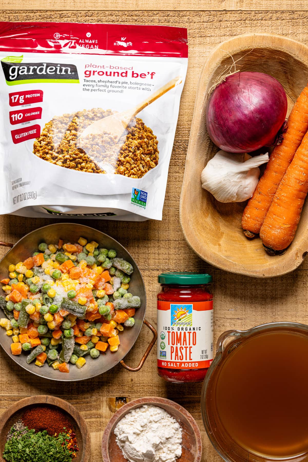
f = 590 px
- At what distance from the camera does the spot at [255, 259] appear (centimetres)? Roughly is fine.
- 64 centimetres or so.
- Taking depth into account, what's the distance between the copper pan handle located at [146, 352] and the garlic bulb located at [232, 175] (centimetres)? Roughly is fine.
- Somewhere around 21 centimetres.
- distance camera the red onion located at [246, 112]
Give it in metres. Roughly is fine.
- Roughly 0.59 metres from the viewpoint.
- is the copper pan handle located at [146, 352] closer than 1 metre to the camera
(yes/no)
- yes
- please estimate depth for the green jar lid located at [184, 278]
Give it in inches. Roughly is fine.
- 24 inches.
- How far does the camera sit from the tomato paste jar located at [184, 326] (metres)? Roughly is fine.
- The camera is 0.60 metres from the tomato paste jar located at [184, 326].
